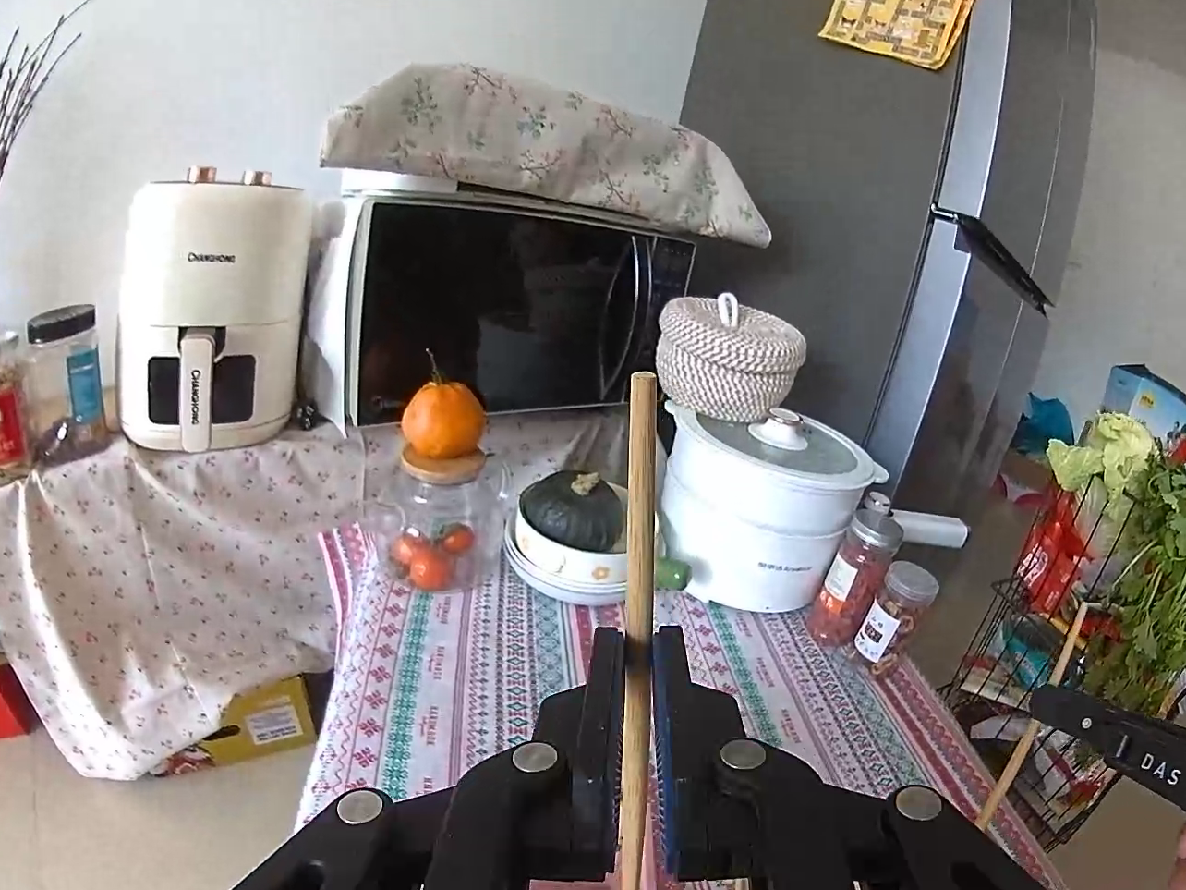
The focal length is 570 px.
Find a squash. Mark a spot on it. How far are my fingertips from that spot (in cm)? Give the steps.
Where the fingertips would meet: pixel (639, 647), depth ≈ 13.1 cm
Squash: pixel (576, 511), depth ≈ 55.0 cm
Forward = object depth - fingertip depth = 55.0 - 13.1 = 41.9 cm
Right of the fingertips ≈ -6.1 cm
Down from the fingertips ≈ -2.3 cm
Distance = √(forward² + right² + down²) = √(41.9² + (-6.1)² + (-2.3)²) = 42.4 cm
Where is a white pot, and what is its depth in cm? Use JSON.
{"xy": [756, 503], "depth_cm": 54.7}
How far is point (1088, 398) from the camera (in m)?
2.229
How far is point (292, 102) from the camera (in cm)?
54.2
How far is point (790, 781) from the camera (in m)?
0.071
